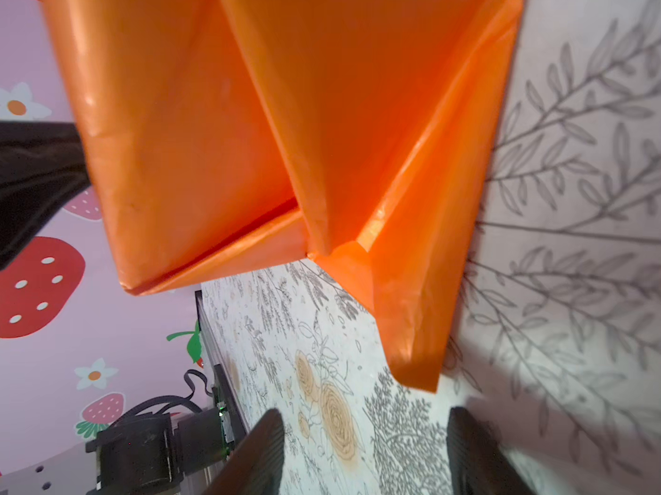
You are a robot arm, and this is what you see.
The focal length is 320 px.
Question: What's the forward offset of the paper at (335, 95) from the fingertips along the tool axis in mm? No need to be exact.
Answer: About 7 mm along the axis.

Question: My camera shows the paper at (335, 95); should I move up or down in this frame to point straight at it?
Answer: Up, as the camera sees it.

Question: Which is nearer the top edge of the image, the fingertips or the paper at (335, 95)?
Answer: The paper at (335, 95) is closer to the top edge than the fingertips.

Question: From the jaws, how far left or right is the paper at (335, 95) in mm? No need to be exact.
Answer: 7 mm left, roughly.

